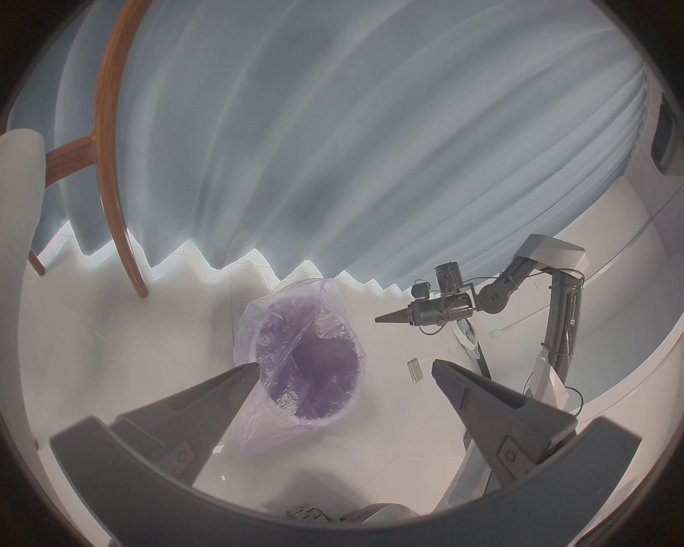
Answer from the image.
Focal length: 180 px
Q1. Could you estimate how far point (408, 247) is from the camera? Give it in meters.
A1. Its depth is about 0.708 meters.

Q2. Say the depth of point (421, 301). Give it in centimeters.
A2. The depth is 33.1 centimeters.

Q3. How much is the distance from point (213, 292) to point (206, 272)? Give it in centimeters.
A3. roughly 6.6 centimeters

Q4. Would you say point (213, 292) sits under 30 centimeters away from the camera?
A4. no

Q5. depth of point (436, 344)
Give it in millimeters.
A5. Maybe 1148 millimeters.

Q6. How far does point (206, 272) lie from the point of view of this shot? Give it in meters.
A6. It's about 0.457 meters away.

